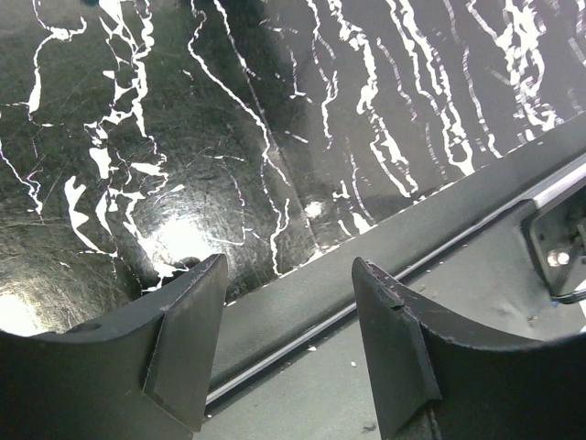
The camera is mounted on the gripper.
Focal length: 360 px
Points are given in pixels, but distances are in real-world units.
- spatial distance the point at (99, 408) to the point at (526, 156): 0.36 meters.
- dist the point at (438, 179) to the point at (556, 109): 0.17 meters.
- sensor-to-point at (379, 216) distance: 0.22 meters.
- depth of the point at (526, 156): 0.31 meters.
